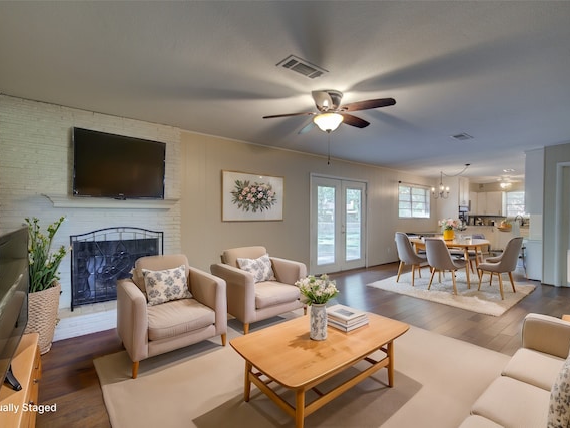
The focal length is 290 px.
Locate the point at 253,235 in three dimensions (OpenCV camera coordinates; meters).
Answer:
(-0.52, 0.36, 4.85)

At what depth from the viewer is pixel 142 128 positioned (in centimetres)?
369

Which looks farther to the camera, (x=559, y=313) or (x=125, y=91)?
(x=559, y=313)

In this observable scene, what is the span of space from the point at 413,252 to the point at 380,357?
314 centimetres

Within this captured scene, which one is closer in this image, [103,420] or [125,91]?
[103,420]

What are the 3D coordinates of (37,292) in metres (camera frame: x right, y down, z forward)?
(-2.26, 0.71, 2.63)

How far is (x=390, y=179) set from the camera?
24.6 ft

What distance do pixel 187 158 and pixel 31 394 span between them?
10.1 ft

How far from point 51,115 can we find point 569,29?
450cm

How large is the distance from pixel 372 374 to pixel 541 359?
1.10 m

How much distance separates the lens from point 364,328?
226 centimetres

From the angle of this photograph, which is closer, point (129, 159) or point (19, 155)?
point (19, 155)

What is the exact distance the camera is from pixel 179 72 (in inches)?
93.2

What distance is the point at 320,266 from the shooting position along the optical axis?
590 centimetres

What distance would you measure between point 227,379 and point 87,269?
2.25 metres

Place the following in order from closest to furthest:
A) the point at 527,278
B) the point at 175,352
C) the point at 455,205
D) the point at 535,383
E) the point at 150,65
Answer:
the point at 535,383 < the point at 150,65 < the point at 175,352 < the point at 527,278 < the point at 455,205

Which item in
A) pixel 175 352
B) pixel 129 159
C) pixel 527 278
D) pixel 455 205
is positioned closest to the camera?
pixel 175 352

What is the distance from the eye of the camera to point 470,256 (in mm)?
5715

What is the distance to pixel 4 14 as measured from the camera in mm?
1699

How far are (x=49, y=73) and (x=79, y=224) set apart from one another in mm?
1606

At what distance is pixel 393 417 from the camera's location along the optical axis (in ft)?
6.10

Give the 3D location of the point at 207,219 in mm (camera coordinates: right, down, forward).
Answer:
(-1159, 75, 4323)

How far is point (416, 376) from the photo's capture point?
7.57 ft
